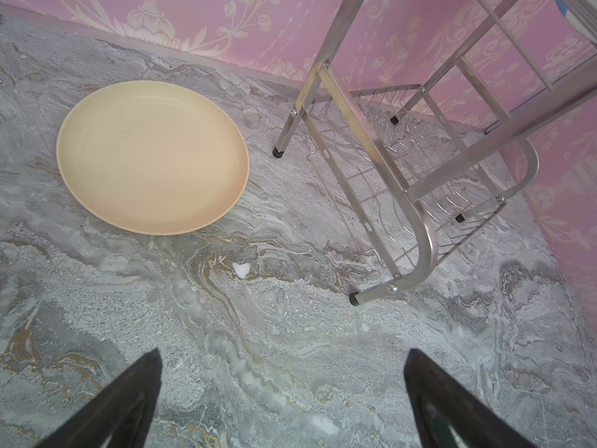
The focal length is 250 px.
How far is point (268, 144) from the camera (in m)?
0.391
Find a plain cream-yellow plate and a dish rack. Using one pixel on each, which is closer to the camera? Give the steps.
Plain cream-yellow plate: at (152, 156), depth: about 31.0 cm
Dish rack: at (399, 179), depth: about 23.0 cm
Depths: 23.0 < 31.0
Answer: dish rack
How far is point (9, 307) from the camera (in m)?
0.211
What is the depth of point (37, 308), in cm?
21.7
